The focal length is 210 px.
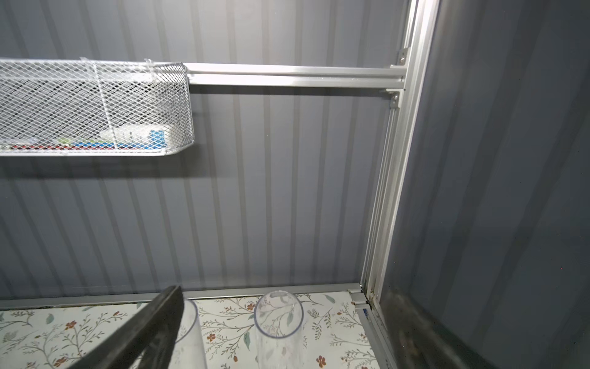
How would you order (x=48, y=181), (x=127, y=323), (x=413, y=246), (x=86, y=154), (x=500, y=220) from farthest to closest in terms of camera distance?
(x=48, y=181), (x=413, y=246), (x=86, y=154), (x=500, y=220), (x=127, y=323)

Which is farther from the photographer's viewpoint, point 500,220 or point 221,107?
point 221,107

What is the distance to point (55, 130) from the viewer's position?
292 mm

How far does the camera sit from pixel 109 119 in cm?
28.5

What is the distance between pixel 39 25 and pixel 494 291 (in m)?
0.74

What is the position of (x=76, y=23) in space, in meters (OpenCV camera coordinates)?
(-0.331, -0.235, 0.330)

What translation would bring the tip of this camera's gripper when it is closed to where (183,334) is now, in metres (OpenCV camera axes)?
(-0.092, 0.083, 0.096)

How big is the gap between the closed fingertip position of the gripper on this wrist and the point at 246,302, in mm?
446

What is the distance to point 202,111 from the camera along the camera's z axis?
0.38 m

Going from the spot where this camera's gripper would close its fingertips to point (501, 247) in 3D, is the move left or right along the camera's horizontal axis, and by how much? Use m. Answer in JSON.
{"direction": "right", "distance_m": 0.249}

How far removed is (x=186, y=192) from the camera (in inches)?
17.23

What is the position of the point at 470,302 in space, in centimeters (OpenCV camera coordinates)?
(24.8, 15.3, 27.5)

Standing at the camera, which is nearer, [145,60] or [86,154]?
[86,154]

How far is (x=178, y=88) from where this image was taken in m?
0.30

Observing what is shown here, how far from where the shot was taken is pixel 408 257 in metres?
0.40

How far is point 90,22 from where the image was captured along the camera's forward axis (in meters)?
0.33

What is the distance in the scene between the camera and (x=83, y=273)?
0.49 meters

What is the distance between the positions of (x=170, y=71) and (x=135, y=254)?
412 mm

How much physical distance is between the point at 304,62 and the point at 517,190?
1.081 feet

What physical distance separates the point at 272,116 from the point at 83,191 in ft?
1.35

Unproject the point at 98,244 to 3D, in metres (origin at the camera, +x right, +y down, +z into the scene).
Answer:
(-0.422, 0.139, 0.470)

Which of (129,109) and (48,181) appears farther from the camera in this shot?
(48,181)

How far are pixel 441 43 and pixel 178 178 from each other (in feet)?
1.67

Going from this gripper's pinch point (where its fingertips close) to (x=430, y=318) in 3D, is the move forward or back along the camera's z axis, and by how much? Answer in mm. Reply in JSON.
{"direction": "back", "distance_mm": 20}

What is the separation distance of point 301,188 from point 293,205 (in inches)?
1.65

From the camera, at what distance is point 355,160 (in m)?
0.43

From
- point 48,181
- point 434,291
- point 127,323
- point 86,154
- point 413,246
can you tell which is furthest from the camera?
point 48,181
